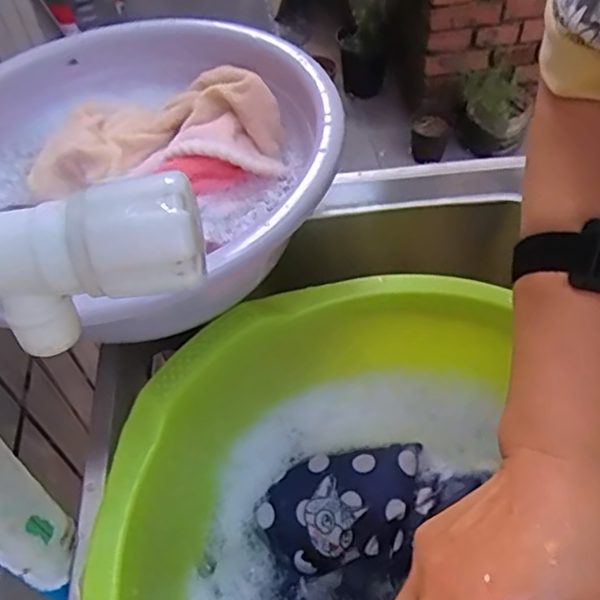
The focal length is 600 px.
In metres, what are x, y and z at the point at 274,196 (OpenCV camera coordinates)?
(-0.019, -0.079, 0.468)

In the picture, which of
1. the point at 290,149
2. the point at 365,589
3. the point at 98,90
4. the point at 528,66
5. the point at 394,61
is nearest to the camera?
the point at 365,589

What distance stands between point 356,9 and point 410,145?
39.0 centimetres

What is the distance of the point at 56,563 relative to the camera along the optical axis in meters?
0.354

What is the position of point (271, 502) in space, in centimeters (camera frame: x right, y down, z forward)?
(-2.2, 15.9, 47.4)

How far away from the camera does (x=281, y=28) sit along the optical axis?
2.247 metres

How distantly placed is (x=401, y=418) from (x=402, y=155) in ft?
4.435

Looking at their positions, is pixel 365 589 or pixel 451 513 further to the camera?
pixel 365 589

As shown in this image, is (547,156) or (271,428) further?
(271,428)

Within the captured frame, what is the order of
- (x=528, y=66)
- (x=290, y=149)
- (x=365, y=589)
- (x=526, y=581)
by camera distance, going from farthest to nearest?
(x=528, y=66) → (x=290, y=149) → (x=365, y=589) → (x=526, y=581)

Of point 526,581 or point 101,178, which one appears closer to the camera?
point 526,581

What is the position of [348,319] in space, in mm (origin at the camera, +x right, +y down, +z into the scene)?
(39, 15, 478)

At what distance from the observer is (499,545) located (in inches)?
10.78

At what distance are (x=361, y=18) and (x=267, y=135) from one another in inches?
50.56

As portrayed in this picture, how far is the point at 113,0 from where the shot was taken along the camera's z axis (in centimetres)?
227.1

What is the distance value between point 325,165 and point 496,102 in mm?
1274

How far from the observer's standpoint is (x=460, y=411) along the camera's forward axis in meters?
0.517

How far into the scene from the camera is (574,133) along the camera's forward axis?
31.1cm

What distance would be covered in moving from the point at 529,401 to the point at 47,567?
28.4 cm

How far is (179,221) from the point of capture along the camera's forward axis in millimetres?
168

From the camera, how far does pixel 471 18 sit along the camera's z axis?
5.028ft

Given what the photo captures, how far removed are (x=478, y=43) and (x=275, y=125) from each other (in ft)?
4.222

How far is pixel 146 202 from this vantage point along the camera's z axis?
0.551ft
